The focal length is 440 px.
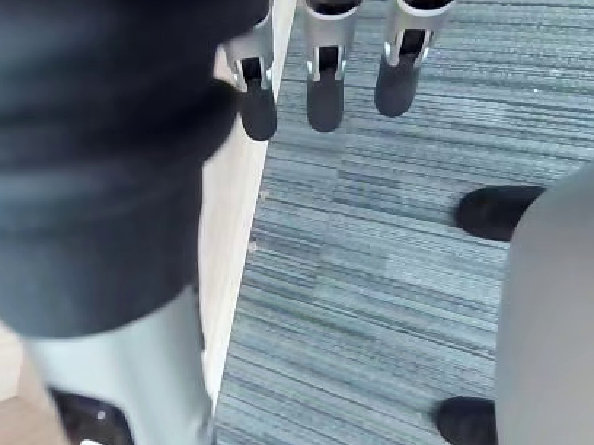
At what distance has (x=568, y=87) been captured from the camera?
551mm

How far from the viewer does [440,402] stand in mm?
605

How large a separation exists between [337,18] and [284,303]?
0.561 m

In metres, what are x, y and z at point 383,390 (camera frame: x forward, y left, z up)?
(0.629, -0.119, -0.235)

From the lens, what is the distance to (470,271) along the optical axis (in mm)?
590

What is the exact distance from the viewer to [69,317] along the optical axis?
5.8 cm

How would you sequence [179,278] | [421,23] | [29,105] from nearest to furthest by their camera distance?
[29,105] → [179,278] → [421,23]

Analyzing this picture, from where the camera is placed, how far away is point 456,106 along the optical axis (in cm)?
59.2

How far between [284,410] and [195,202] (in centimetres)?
68.1

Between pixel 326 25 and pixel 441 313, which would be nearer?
pixel 326 25

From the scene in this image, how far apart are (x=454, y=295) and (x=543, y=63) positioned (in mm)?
306

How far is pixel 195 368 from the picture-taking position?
0.241ft

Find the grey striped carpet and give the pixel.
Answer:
[539, 74]

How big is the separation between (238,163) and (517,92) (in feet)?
1.222

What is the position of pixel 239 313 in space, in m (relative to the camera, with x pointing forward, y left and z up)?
(0.702, 0.094, -0.146)

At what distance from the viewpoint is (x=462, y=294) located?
59.3 cm

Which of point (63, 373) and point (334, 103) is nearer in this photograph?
point (63, 373)

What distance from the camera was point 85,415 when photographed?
0.216 feet
